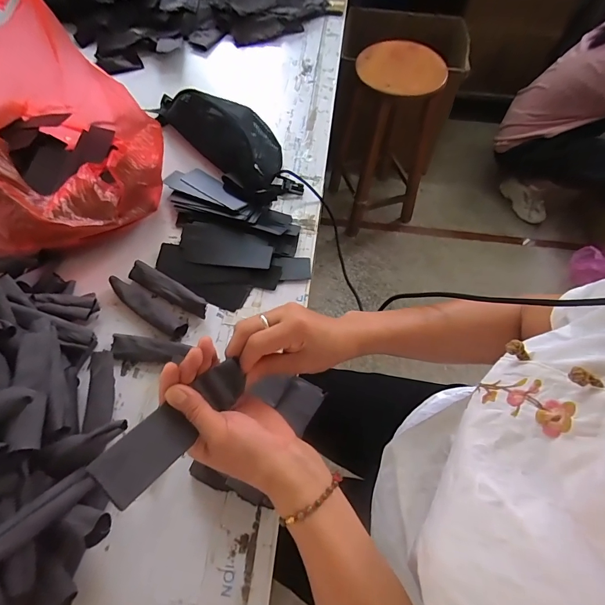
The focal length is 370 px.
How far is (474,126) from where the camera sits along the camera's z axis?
1921 millimetres

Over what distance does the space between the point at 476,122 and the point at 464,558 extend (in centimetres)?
217.8

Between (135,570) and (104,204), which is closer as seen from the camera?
(135,570)

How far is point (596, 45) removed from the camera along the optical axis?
1.229 metres

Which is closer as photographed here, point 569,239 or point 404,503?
point 404,503

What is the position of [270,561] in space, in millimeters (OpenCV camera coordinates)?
(-39, 312, 449)

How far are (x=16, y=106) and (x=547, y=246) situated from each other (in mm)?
1847

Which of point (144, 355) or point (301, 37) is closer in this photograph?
point (144, 355)

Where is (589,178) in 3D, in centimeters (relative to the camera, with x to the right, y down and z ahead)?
(111.2, -48.1, 145.1)

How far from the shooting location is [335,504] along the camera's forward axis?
0.326m

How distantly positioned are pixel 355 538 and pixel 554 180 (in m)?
1.704

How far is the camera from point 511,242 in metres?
1.652

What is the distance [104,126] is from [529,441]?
857mm

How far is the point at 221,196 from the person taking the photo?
658 mm

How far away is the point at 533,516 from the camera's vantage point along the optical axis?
22.6 centimetres

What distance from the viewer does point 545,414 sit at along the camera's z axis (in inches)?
10.29

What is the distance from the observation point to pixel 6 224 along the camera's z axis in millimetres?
563

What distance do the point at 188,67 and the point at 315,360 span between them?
2.795 feet

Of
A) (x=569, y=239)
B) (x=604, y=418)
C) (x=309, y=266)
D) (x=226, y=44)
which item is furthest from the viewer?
(x=569, y=239)

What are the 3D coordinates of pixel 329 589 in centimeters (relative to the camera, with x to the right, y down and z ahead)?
(2.2, 23.2, 30.2)

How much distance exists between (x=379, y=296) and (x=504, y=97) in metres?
1.232

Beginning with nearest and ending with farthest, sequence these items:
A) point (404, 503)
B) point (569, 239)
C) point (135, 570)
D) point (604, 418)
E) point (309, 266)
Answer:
point (604, 418) < point (404, 503) < point (135, 570) < point (309, 266) < point (569, 239)

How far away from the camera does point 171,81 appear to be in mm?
857
